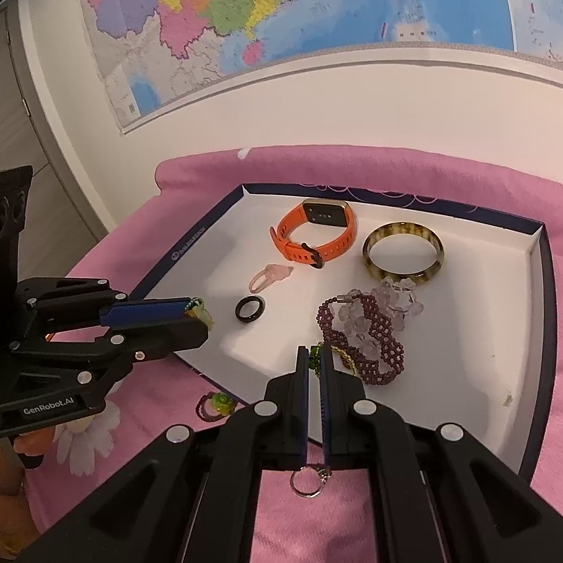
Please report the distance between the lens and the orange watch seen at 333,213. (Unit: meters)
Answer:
around 0.232 meters
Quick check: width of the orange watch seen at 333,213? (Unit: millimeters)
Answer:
around 67 millimeters
